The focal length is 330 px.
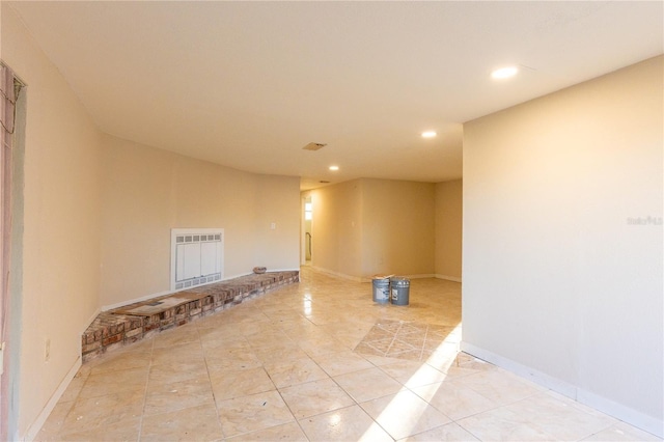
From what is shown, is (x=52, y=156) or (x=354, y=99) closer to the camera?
(x=52, y=156)

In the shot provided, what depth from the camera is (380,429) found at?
2018 millimetres

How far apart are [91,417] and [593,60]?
3.87m

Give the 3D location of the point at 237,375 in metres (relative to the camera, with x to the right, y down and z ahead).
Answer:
(-0.78, 1.27, 2.72)

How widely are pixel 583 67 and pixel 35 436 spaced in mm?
4005

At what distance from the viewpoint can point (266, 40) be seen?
72.8 inches

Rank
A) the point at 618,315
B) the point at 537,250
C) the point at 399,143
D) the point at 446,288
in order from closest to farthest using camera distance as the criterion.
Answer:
the point at 618,315, the point at 537,250, the point at 399,143, the point at 446,288

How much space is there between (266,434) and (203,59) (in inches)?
90.9

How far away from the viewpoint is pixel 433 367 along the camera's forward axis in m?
2.88

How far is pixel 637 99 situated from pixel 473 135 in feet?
4.02

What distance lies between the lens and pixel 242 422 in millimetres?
2068

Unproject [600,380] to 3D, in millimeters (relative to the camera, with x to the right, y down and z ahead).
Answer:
(1803, 1071, 2223)

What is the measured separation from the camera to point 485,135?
10.0 feet

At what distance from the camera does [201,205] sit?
17.2ft

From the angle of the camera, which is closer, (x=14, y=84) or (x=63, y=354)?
(x=14, y=84)

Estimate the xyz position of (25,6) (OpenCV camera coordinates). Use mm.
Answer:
(-1464, -1023, 1578)

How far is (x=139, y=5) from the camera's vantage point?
156cm

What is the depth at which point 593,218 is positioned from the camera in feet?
7.47

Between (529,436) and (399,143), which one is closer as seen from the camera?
(529,436)

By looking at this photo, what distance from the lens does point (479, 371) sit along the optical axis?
2.80 meters

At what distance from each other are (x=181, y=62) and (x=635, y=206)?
118 inches

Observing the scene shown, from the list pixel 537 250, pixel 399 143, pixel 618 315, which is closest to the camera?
pixel 618 315

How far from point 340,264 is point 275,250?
1.71 metres
